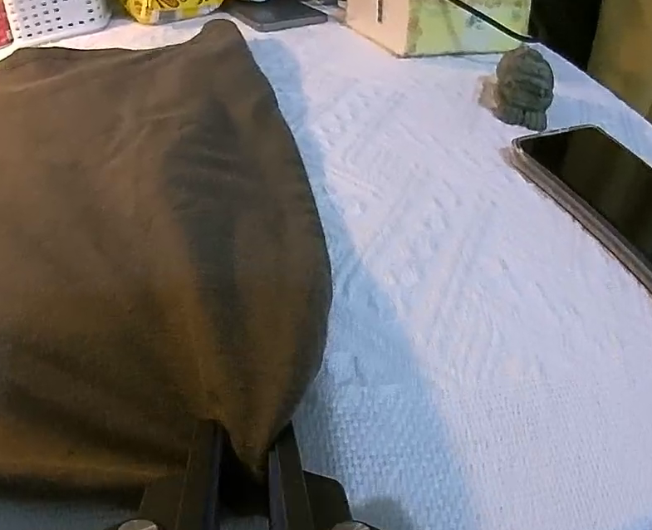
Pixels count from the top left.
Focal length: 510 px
- distance from camera to pixel (470, 143): 25.3 centimetres
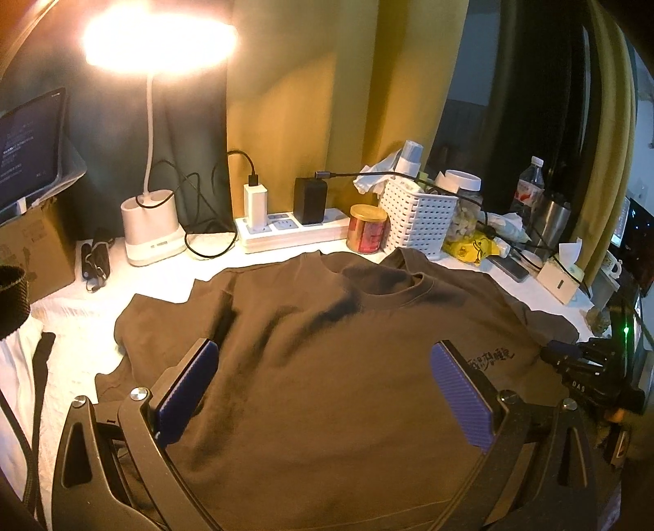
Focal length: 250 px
- distance from camera to pixel (355, 324): 26.1 centimetres
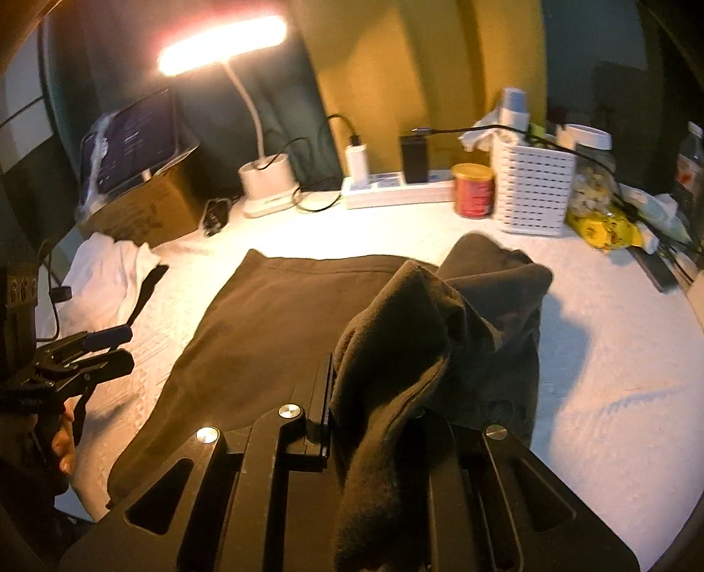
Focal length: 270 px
- distance from camera to pixel (351, 265): 28.4 centimetres
